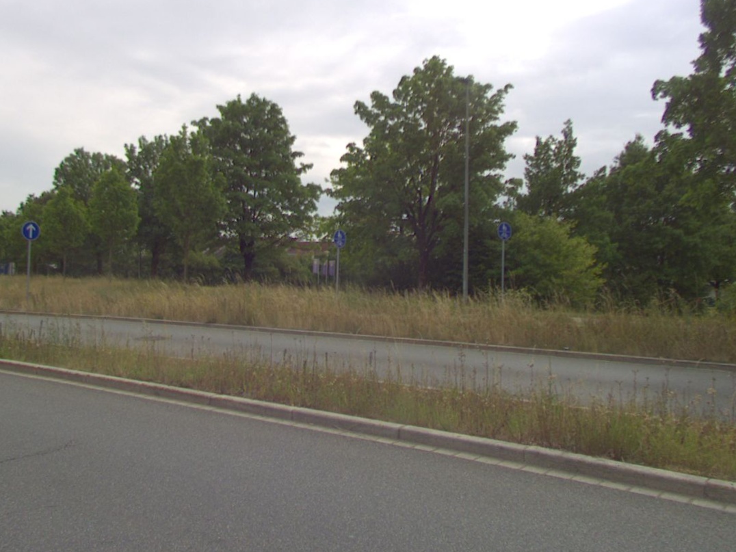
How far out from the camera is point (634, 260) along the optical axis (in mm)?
44149

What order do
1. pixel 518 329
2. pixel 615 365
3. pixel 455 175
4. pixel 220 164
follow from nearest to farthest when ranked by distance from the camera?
pixel 615 365, pixel 518 329, pixel 455 175, pixel 220 164

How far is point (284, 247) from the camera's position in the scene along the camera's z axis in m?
41.9

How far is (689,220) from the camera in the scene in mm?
43676

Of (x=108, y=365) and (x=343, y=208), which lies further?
(x=343, y=208)

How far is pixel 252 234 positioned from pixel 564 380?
28020 mm

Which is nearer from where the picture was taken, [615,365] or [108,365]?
[108,365]

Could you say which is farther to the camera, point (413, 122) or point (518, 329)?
point (413, 122)

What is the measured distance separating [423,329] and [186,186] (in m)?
19.2

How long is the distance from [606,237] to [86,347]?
1382 inches

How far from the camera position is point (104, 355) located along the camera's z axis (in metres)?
9.90

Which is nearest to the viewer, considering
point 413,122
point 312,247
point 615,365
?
point 615,365

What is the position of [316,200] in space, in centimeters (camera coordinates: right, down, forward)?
(-313, -447, 4090)

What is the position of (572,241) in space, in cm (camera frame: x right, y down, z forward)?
(742, -124, 2612)

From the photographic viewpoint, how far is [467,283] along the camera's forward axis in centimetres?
2526

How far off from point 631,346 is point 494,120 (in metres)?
17.9

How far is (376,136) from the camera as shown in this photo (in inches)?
1101

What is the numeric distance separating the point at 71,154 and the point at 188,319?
53.8 metres

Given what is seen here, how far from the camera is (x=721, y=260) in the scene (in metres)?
47.6

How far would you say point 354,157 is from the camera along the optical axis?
27.7 m

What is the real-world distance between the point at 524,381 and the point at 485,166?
65.6 ft

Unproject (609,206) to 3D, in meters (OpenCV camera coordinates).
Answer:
(15.47, -4.42, 46.41)

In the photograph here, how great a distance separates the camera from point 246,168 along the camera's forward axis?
3978cm
